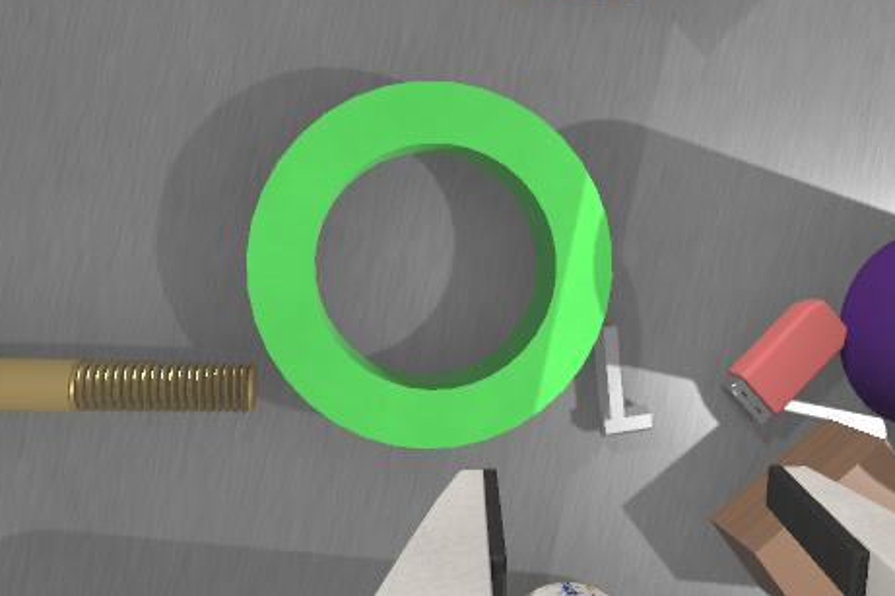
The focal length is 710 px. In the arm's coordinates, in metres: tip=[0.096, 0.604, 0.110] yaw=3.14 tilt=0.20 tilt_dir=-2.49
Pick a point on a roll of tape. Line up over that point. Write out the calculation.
Roll of tape: at (550, 309)
Spot straight below the gripper: (477, 352)
Error right in the image: about 0.019 m
Error up in the image: about 0.017 m
Image right, in the arm's axes = (cos(yaw), sin(yaw)) = (cos(3.14), sin(3.14)) = (-1.000, 0.002)
Image up, in the arm's axes = (-sin(yaw), cos(yaw)) = (-0.002, -1.000)
Move = error right * image right + error up * image up = 0.019 * (-1.000, 0.002) + 0.017 * (-0.002, -1.000) = (-0.019, -0.017) m
New position = tip + move = (0.096, 0.604) + (-0.019, -0.017) = (0.077, 0.587) m
Length of the move = sqrt((-0.019)^2 + (-0.017)^2) = 0.025 m
Lined up already (within 0.02 m)? 0.025 >= 0.02, so no
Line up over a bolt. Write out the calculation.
Bolt: at (109, 385)
Spot straight below the gripper: (477, 352)
Error right in the image: about -0.114 m
Error up in the image: about -0.003 m
Image right, in the arm's axes = (cos(yaw), sin(yaw)) = (cos(3.14), sin(3.14)) = (-1.000, 0.002)
Image up, in the arm's axes = (-sin(yaw), cos(yaw)) = (-0.002, -1.000)
Move = error right * image right + error up * image up = -0.114 * (-1.000, 0.002) + (-0.003) * (-0.002, -1.000) = (0.114, 0.003) m
New position = tip + move = (0.096, 0.604) + (0.114, 0.003) = (0.210, 0.607) m
Length of the move = sqrt(0.114^2 + 0.003^2) = 0.114 m
Lined up already (within 0.02 m)? 0.114 >= 0.02, so no
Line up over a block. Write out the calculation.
Block: at (777, 548)
Spot straight below the gripper: (477, 352)
Error right in the image: about 0.096 m
Error up in the image: about -0.065 m
Image right, in the arm's axes = (cos(yaw), sin(yaw)) = (cos(3.14), sin(3.14)) = (-1.000, 0.002)
Image up, in the arm's axes = (-sin(yaw), cos(yaw)) = (-0.002, -1.000)
Move = error right * image right + error up * image up = 0.096 * (-1.000, 0.002) + (-0.065) * (-0.002, -1.000) = (-0.096, 0.065) m
New position = tip + move = (0.096, 0.604) + (-0.096, 0.065) = (0.000, 0.669) m
Length of the move = sqrt((-0.096)^2 + 0.065^2) = 0.116 m
Lined up already (within 0.02 m)? 0.116 >= 0.02, so no
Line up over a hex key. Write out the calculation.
Hex key: at (614, 389)
Spot straight below the gripper: (477, 352)
Error right in the image: about 0.047 m
Error up in the image: about -0.013 m
Image right, in the arm's axes = (cos(yaw), sin(yaw)) = (cos(3.14), sin(3.14)) = (-1.000, 0.002)
Image up, in the arm's axes = (-sin(yaw), cos(yaw)) = (-0.002, -1.000)
Move = error right * image right + error up * image up = 0.047 * (-1.000, 0.002) + (-0.013) * (-0.002, -1.000) = (-0.047, 0.013) m
New position = tip + move = (0.096, 0.604) + (-0.047, 0.013) = (0.049, 0.617) m
Length of the move = sqrt((-0.047)^2 + 0.013^2) = 0.049 m
Lined up already (within 0.02 m)? 0.049 >= 0.02, so no
